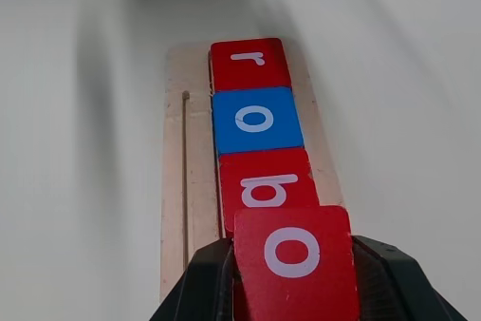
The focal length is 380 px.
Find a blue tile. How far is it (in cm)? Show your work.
Location: (253, 120)
Edge pixels: (213, 124), (297, 115)
Span in pixels = √((297 - 213)² + (124 - 115)²) = 84 px
Real span ≈ 3.1 cm
Distance from the camera = focal length × real span / span in pixels = 380 × 3.1 / 84 = 14.0 cm
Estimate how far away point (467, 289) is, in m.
0.121
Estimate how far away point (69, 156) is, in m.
0.145
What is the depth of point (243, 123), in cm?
13.8
